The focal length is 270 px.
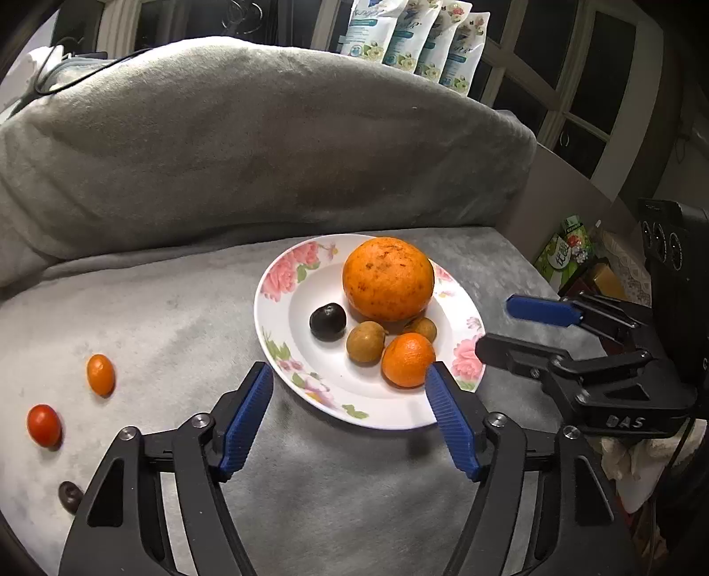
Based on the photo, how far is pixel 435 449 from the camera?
0.154 m

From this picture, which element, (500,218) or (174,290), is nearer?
(174,290)

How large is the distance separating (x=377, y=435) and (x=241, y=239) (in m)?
0.221

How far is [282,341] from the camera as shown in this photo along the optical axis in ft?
0.552

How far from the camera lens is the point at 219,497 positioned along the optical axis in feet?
0.151

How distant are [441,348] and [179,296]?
22.1 centimetres

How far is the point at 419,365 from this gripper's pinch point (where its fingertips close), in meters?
0.060

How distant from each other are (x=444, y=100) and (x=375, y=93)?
0.088 meters

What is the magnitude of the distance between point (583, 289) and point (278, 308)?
0.790 metres

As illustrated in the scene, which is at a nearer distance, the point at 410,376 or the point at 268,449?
the point at 268,449

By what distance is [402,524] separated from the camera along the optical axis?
0.376 feet

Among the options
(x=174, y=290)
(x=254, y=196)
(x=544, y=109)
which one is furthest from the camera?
(x=544, y=109)

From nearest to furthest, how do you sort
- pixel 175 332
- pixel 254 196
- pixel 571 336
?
pixel 175 332
pixel 254 196
pixel 571 336

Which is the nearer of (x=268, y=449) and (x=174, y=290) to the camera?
(x=268, y=449)

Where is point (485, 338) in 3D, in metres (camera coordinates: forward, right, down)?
(0.131, 0.073, 0.023)

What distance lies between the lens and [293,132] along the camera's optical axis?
0.636 ft

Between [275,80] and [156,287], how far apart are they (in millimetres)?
200

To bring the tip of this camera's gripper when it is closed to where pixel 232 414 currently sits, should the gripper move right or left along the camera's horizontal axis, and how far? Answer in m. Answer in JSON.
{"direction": "left", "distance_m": 0.038}

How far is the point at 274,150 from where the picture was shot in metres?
0.199

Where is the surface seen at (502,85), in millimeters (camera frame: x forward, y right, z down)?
(937, 811, -1105)

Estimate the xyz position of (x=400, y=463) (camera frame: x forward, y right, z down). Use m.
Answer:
(0.145, 0.033, 0.106)

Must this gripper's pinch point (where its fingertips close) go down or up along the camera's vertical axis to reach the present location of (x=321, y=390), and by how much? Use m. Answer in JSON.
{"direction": "down", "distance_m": 0.020}

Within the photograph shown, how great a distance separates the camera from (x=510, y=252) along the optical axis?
1.215 ft

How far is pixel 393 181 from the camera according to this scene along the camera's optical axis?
0.936ft

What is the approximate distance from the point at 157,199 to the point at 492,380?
0.327 metres

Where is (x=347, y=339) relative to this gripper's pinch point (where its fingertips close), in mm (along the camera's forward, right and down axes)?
(61, -1, -3)

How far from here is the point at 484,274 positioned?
31.3 cm
